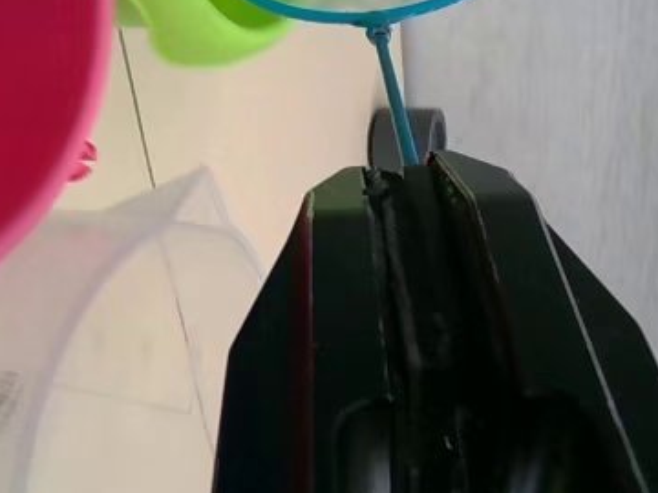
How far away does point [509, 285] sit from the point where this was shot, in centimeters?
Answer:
approximately 6.3 centimeters
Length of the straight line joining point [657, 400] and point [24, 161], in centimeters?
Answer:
approximately 12.9 centimeters
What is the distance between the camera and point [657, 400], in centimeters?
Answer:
approximately 5.9 centimeters
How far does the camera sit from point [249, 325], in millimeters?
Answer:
approximately 66 millimeters
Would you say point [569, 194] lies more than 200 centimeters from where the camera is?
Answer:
nope
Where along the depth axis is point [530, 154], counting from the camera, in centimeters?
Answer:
approximately 66.5 centimeters
